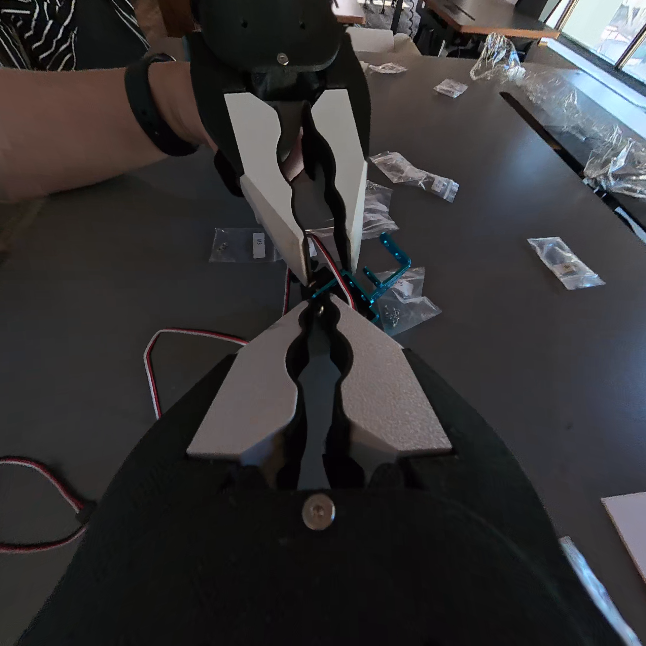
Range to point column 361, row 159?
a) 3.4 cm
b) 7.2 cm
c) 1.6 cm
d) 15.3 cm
d) 15.3 cm
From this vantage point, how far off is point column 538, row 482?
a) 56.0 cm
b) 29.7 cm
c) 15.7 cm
c) 15.7 cm
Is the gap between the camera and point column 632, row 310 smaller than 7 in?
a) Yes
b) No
b) No
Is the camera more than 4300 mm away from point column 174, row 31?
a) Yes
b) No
b) No
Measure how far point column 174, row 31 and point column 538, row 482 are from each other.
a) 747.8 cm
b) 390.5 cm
b) 390.5 cm
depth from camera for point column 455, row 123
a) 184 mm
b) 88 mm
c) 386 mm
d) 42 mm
c) 386 mm
